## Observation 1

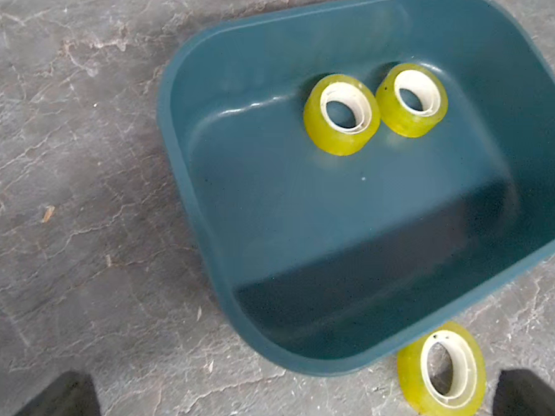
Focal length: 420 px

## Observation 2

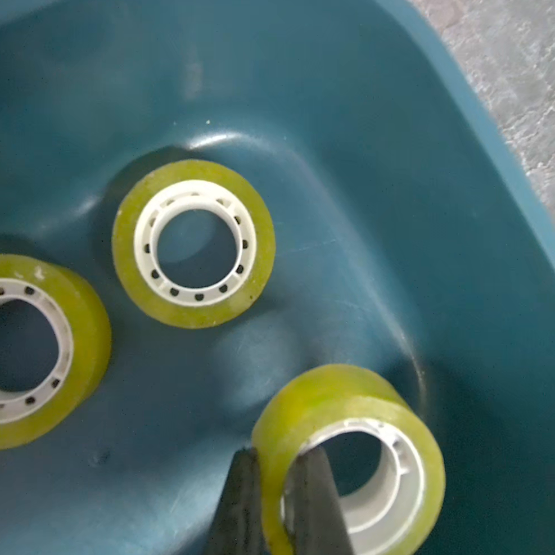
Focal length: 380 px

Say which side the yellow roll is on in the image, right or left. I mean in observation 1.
right

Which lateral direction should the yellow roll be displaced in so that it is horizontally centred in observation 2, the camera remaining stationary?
right

